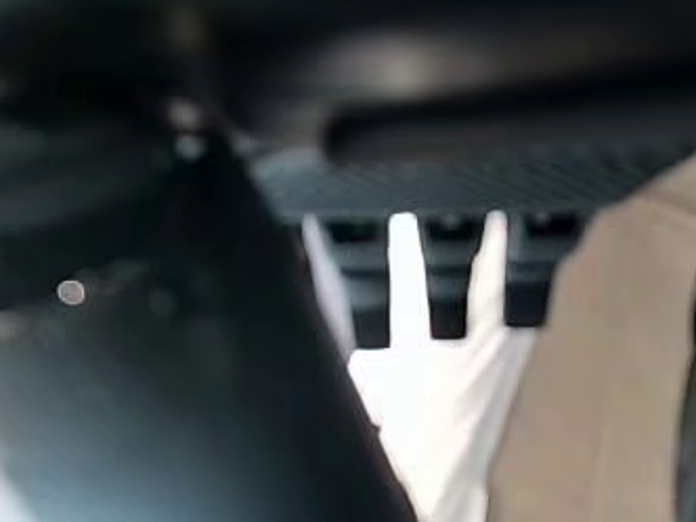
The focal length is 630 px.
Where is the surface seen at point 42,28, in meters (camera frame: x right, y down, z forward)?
(-0.026, -0.020, 0.064)

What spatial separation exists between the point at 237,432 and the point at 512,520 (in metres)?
0.872

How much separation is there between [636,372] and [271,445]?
0.938 metres

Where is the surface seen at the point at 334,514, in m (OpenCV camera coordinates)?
(-0.002, 0.030, 0.073)

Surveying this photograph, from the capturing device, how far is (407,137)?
6.9 centimetres

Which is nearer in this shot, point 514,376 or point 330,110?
point 330,110

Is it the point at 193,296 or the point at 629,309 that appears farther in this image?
the point at 629,309

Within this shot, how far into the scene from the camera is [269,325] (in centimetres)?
7.4

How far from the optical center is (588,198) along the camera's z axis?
10.1cm

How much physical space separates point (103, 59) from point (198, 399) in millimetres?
34

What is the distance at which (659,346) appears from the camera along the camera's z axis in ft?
2.938

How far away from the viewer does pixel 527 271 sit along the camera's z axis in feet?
0.553

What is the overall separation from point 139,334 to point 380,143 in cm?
3.3

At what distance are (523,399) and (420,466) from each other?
0.592 feet

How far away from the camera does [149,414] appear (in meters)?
0.070

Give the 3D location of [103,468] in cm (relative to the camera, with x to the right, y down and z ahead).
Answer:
(-2.6, 2.3, 7.1)

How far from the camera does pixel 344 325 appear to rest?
0.603 feet

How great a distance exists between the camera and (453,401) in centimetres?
83.8

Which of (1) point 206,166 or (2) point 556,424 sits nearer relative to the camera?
(1) point 206,166

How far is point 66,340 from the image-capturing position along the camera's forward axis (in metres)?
0.069
